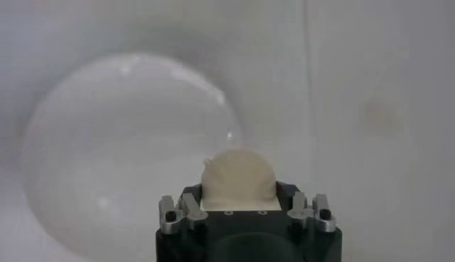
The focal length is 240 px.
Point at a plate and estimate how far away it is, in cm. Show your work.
Pixel: (106, 143)
Edge pixels: (59, 240), (176, 61)
Apparent size = √((176 - 59)² + (240 - 61)²) = 214 px
Actual size ≈ 30.6 cm
Distance = focal length × actual size / apparent size = 240 × 30.6 / 214 = 34.3 cm
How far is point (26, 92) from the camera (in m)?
0.305
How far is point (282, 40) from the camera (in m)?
0.464
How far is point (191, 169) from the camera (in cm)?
38.9
